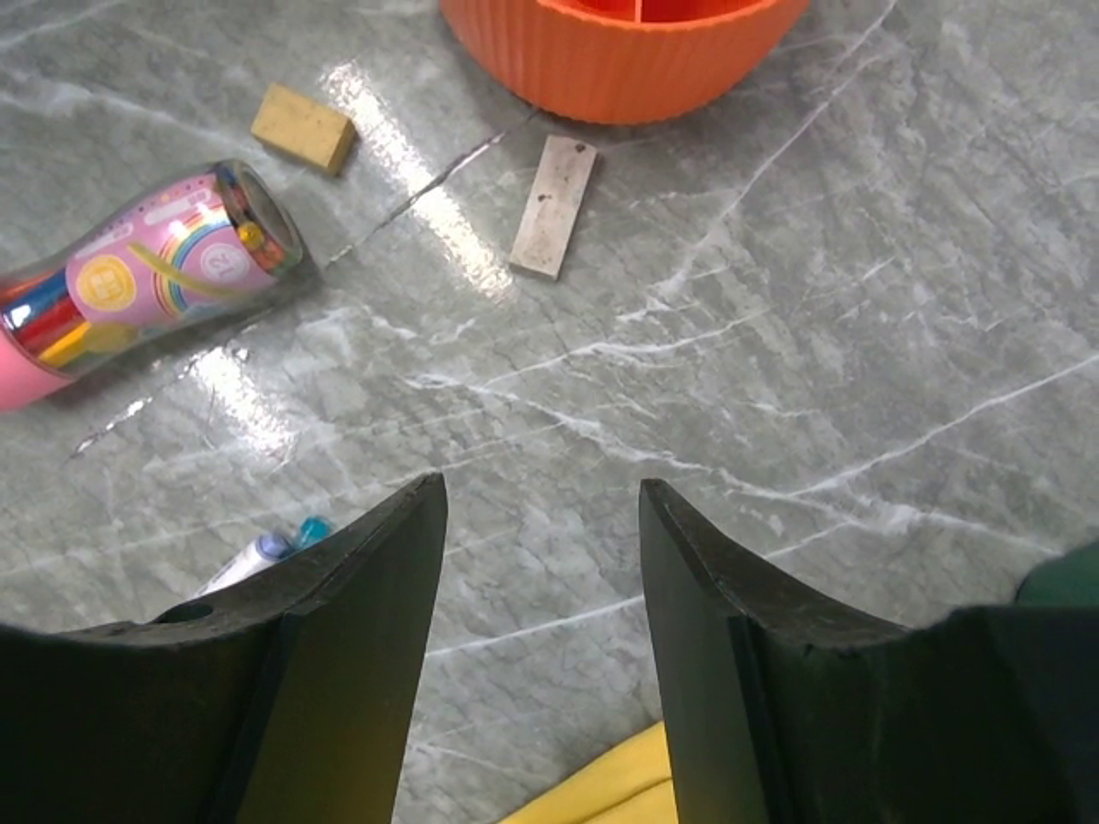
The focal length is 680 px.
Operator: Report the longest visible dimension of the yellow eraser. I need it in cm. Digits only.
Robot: 3.5
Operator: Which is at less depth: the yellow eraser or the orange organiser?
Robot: orange organiser
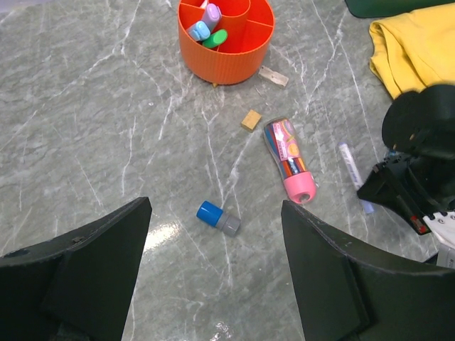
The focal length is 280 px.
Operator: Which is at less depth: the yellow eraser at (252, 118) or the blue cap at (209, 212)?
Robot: blue cap
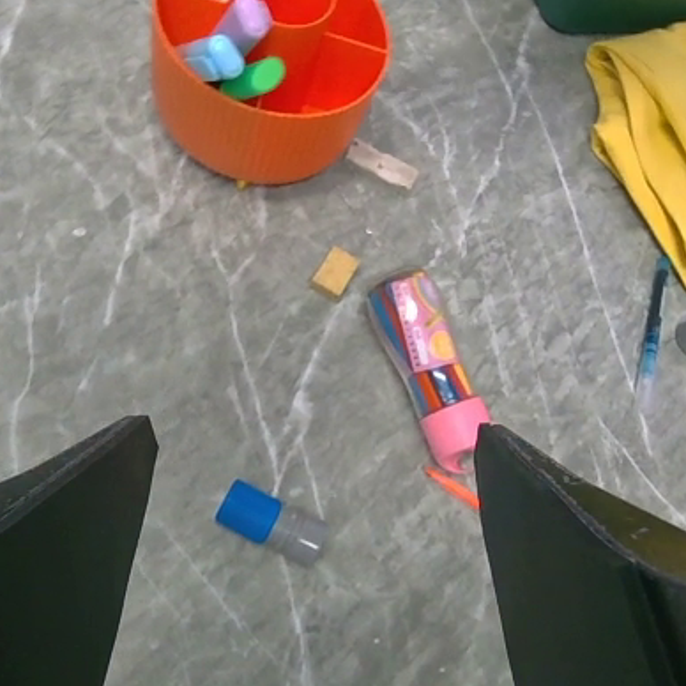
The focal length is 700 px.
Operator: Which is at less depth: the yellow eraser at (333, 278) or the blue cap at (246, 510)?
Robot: blue cap
